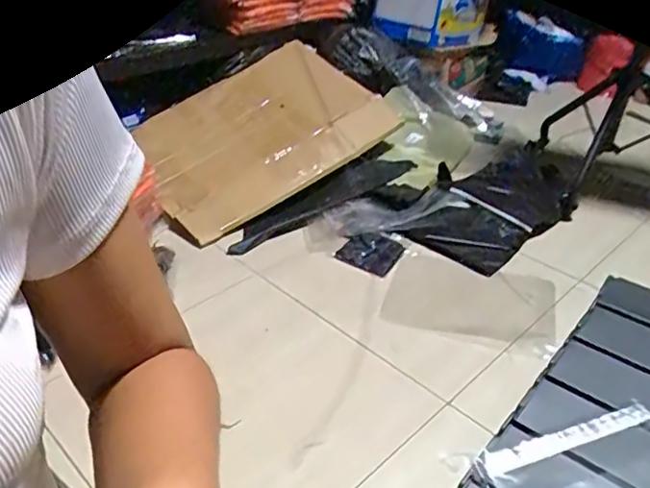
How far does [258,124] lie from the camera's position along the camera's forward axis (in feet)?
5.241

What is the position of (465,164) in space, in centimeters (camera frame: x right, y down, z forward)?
(41.5, -23.4, 173.8)

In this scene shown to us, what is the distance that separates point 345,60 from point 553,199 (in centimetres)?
72.0

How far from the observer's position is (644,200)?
199.5 centimetres

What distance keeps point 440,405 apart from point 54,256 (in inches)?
34.59

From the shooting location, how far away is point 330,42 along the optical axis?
1.772m

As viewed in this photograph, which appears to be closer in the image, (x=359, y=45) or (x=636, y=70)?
(x=636, y=70)

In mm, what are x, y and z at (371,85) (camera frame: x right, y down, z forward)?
(133, -454, 1684)

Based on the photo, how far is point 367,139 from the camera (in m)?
1.565

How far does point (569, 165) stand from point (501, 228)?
33.6 centimetres

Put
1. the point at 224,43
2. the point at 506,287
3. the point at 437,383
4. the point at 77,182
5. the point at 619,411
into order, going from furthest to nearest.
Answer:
the point at 224,43 → the point at 506,287 → the point at 437,383 → the point at 619,411 → the point at 77,182

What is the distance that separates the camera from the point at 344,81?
1.679m

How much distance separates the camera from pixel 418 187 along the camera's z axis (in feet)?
5.111

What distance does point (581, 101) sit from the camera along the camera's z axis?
1.769 m

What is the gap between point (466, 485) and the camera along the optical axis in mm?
372

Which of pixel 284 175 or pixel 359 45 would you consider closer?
pixel 284 175

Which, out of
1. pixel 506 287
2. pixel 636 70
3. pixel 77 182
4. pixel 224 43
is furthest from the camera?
pixel 224 43

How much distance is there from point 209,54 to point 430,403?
114.6cm

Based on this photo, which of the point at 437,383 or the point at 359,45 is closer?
the point at 437,383

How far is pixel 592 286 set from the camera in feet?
4.412

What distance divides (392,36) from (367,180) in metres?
0.502

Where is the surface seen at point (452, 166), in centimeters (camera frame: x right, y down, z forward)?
(35.6, -21.6, 165.0)

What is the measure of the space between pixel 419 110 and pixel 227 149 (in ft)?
1.884
